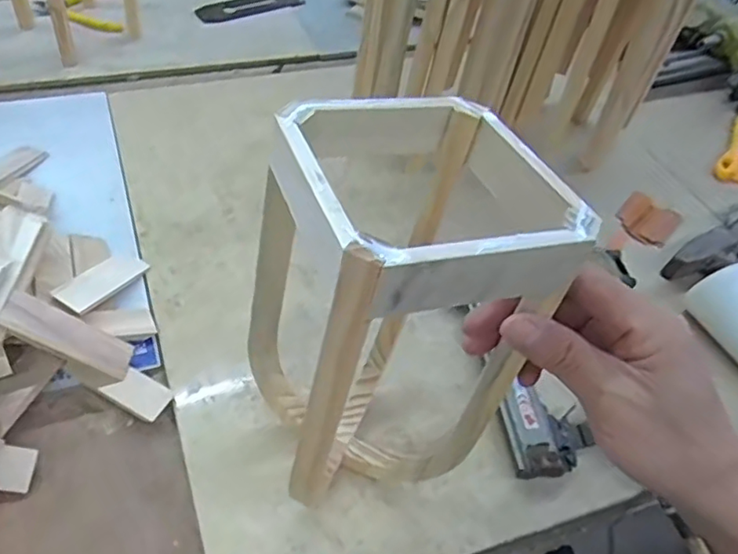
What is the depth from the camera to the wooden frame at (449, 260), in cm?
36.3
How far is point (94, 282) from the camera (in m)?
0.505
